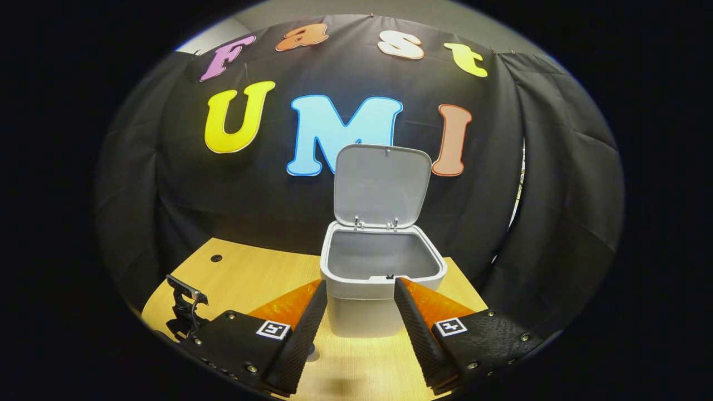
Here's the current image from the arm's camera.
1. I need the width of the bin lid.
18.6 cm.
